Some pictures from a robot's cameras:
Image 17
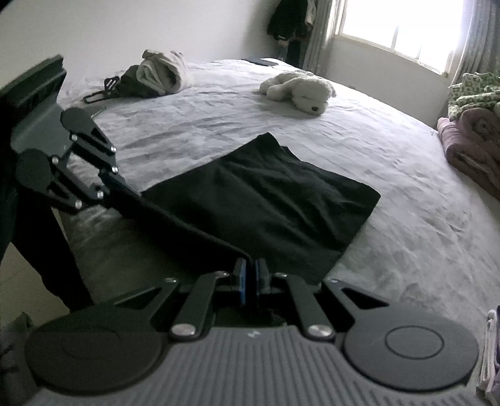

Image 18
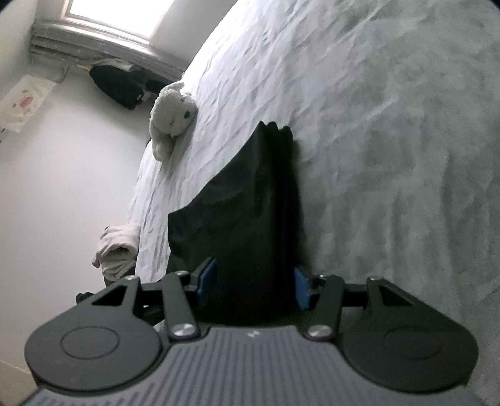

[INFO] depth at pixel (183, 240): 10.1 in
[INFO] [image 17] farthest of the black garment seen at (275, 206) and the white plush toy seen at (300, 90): The white plush toy
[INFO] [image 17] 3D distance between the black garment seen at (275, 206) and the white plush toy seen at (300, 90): 21.1 in
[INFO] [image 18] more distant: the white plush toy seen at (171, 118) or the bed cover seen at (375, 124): The white plush toy
